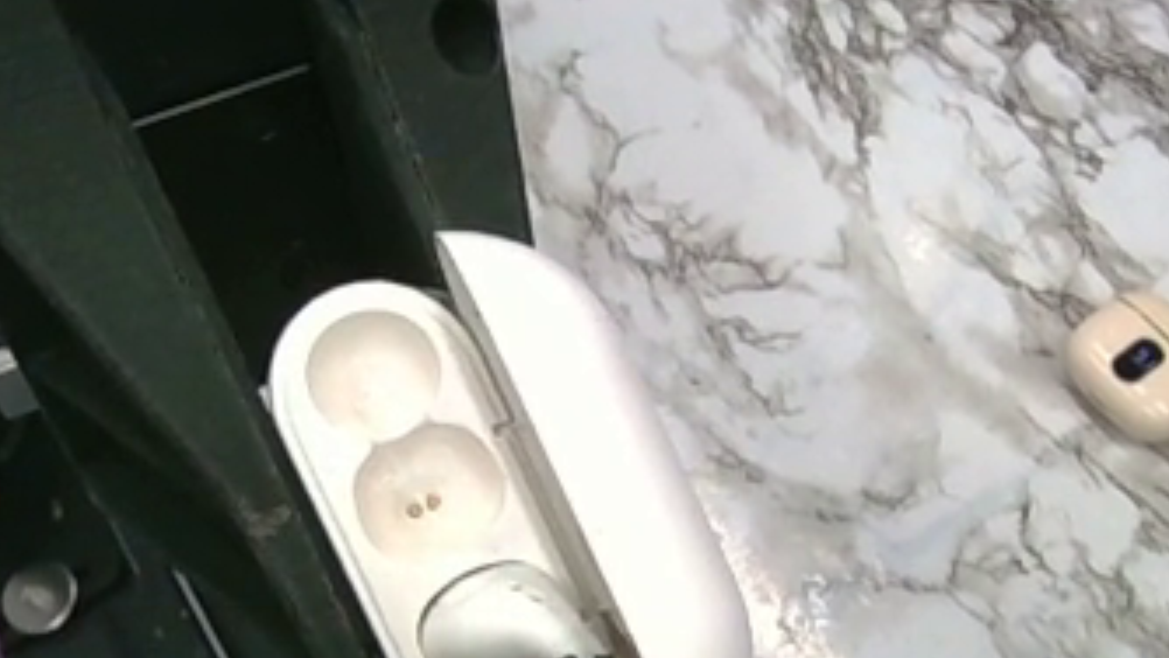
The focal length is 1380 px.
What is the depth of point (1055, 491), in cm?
49.5
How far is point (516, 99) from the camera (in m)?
0.591
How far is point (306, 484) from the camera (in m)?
0.152
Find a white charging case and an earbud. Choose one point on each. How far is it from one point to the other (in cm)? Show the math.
White charging case: pixel (484, 435), depth ≈ 15.5 cm
Earbud: pixel (502, 624), depth ≈ 14.8 cm
Offset across the image ≈ 2.1 cm
Depth offset = 15.5 - 14.8 = 0.7 cm
Distance = sqrt(offset across the image^2 + depth offset^2) = sqrt(2.1^2 + 0.7^2) = 2.2 cm
